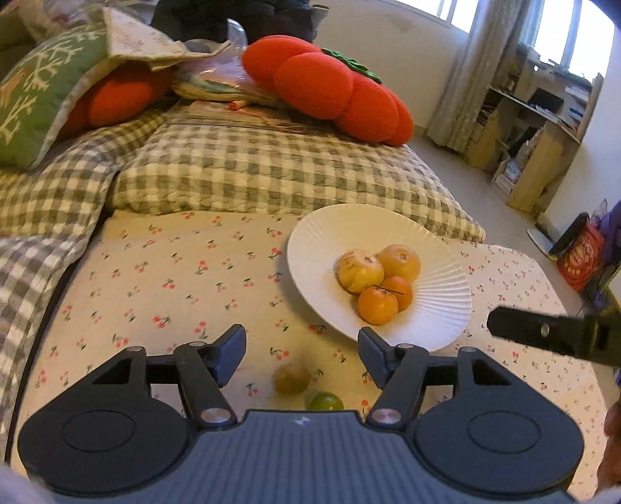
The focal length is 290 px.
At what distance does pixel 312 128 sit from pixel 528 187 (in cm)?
186.3

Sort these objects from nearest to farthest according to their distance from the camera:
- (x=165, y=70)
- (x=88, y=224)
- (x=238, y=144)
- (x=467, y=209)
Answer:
(x=88, y=224), (x=238, y=144), (x=165, y=70), (x=467, y=209)

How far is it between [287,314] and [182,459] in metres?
0.242

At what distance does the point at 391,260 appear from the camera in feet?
1.003

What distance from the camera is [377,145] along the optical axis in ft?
1.606

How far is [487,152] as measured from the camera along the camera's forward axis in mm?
1904

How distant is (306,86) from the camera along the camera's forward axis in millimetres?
389

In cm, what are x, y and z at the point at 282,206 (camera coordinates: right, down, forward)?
(-2.5, -7.9, 38.1)

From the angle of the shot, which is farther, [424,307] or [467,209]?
[467,209]

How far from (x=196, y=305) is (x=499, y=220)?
1.732 metres

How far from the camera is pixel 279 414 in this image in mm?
61

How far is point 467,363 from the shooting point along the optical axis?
0.257ft

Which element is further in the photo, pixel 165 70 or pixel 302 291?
pixel 165 70

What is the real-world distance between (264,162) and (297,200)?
0.224ft

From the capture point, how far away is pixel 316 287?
275 millimetres

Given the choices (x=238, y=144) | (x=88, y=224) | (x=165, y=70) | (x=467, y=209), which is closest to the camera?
(x=88, y=224)

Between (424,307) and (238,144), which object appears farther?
(238,144)

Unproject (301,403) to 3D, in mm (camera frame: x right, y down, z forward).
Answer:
(1, 116, 225)

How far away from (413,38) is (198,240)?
2367 mm

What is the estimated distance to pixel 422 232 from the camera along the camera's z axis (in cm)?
35.8

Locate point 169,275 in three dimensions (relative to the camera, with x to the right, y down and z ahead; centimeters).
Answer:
(-14.1, 1.0, 29.0)

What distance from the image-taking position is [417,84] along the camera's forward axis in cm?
186.5

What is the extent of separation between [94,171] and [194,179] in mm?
141
